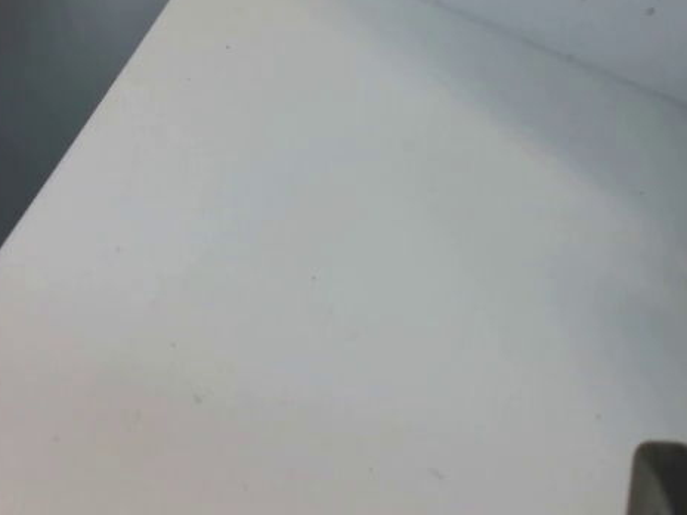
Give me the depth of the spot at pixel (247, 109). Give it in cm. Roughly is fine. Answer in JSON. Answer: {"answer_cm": 42}
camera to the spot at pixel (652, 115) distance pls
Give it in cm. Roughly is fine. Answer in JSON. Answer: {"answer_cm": 58}
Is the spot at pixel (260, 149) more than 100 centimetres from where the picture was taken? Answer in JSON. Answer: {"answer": false}
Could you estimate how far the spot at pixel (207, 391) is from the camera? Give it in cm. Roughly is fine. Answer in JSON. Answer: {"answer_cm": 29}
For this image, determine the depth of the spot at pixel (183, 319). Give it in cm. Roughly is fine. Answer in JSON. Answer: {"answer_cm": 31}
